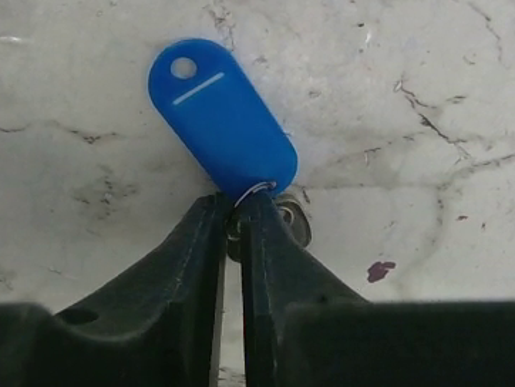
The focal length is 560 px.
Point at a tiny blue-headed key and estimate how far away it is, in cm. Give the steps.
Location: (199, 87)
Edge pixels: (186, 146), (258, 94)
Span in the image = sqrt((258 - 186)^2 + (146 - 94)^2) = 89 px
Physical span: about 2.1 cm
Depth = focal length * physical span / span in the image = 560 * 2.1 / 89 = 13.2 cm
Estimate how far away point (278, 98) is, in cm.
14.0
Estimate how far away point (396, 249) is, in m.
0.172
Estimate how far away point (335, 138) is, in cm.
14.8
